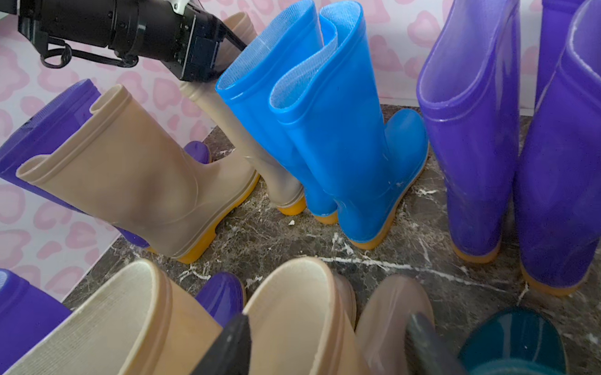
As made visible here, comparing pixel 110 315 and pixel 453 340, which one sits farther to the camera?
pixel 453 340

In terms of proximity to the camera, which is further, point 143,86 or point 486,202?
point 143,86

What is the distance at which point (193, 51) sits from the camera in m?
0.312

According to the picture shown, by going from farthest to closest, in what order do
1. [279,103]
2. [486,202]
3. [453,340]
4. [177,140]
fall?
[177,140]
[453,340]
[486,202]
[279,103]

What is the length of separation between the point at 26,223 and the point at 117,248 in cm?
16.2

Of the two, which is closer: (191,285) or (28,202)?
(191,285)

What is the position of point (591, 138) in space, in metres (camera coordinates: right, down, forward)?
(0.171, -0.027, 0.166)

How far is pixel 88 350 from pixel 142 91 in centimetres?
64.6

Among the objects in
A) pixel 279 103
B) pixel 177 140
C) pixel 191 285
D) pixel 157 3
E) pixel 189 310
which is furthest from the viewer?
pixel 177 140

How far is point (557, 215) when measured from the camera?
24.5cm

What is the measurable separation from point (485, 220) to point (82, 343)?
33.6 centimetres

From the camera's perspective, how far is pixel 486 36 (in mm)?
195

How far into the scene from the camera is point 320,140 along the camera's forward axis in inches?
10.69

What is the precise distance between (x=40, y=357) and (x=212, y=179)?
0.392 meters

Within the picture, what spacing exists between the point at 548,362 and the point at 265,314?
27.8 centimetres

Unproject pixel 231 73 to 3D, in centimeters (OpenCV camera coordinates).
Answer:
(-7.0, -11.0, 31.2)

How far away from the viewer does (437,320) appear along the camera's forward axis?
36.2 centimetres

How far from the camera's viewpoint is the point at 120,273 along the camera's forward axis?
0.658ft

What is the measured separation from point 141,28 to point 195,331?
9.86 inches

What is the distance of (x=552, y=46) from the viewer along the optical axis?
22.9 cm

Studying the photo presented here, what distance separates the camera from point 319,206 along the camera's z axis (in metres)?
0.459

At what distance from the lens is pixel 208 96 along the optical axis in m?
0.355

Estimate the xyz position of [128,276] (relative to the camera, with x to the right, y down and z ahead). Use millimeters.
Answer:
(-103, 49, 201)
